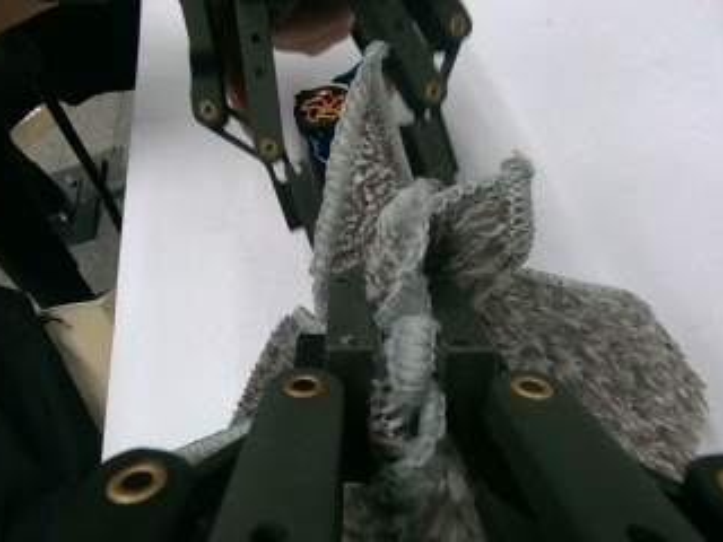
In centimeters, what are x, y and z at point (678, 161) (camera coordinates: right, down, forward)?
(13.5, -4.7, 21.4)

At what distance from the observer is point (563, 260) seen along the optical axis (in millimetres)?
197

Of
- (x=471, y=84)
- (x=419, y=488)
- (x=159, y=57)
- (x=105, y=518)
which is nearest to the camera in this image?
(x=105, y=518)

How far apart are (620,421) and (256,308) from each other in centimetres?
14.3

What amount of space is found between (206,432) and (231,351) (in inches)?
1.31

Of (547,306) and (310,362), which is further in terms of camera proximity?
(547,306)

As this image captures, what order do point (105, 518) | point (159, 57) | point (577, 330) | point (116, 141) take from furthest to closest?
point (116, 141) → point (159, 57) → point (577, 330) → point (105, 518)

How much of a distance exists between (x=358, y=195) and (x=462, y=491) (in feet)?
0.21

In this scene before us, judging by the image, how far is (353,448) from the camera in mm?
77

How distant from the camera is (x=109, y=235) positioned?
122.9 cm

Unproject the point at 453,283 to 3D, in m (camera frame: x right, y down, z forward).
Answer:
(0.019, 0.003, 0.103)

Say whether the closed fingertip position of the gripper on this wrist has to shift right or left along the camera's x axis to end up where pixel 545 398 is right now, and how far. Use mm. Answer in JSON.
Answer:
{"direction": "right", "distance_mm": 21}

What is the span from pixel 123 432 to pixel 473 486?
0.16 metres

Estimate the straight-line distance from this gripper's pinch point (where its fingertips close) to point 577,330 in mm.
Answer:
53

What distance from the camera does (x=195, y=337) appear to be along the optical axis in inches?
8.09

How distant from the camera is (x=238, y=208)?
0.24 metres

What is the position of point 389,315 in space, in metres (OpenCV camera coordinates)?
(0.005, 0.008, 0.087)

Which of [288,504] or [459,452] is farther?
[459,452]

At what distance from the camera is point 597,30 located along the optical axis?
273 millimetres

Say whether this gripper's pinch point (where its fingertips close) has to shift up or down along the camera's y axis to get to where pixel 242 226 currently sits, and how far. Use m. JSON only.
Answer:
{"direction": "up", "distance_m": 0.028}

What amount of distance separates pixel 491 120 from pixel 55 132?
1684mm

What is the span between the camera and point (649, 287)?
7.26 inches

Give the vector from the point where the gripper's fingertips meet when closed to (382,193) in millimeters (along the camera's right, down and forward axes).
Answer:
(1, -24, 0)

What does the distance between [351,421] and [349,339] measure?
13mm

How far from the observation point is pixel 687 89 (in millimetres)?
236

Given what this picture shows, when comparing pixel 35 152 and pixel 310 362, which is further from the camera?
pixel 35 152

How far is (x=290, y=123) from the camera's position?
0.27 m
